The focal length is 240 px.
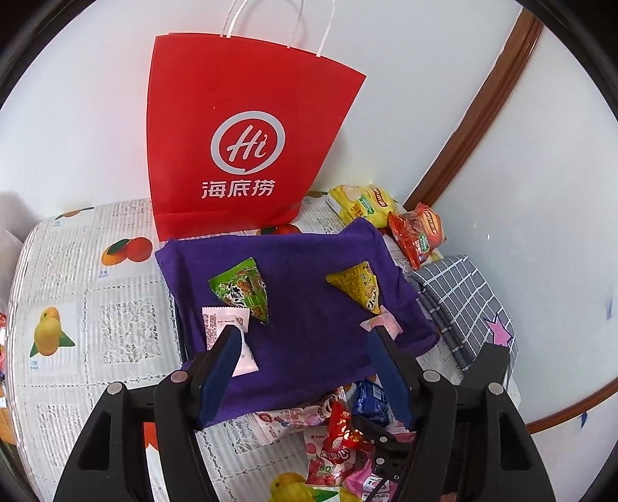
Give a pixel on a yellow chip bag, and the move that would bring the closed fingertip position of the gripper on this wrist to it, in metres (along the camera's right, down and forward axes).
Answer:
(363, 205), offset (0.110, -0.155, 0.298)

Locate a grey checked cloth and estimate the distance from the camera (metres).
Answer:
(459, 301), 0.405 metres

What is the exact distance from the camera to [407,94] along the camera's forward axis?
1.168 feet

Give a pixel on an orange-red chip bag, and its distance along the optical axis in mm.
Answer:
(417, 236), 443 mm

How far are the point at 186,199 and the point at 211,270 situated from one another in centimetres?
9.7

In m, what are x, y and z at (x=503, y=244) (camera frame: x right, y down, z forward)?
(0.540, -0.067, 0.479)

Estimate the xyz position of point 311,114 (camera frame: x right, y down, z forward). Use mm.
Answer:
(8, -173, 226)

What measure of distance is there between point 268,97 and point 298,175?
0.13 m

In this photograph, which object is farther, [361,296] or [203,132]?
[361,296]

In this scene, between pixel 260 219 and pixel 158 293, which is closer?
pixel 158 293

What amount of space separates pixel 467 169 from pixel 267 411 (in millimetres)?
736

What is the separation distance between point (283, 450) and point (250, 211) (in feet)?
1.01

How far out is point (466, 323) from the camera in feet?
1.21

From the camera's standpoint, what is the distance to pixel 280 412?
0.647 feet

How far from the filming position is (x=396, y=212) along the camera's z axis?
499mm

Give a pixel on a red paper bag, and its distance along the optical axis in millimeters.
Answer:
(239, 128), 209 millimeters

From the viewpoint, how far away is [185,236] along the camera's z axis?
0.31 meters

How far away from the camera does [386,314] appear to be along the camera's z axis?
315mm

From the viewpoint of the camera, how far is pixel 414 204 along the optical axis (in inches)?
26.70

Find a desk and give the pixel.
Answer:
[77, 270]

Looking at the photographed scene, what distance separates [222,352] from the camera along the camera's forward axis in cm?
9.2
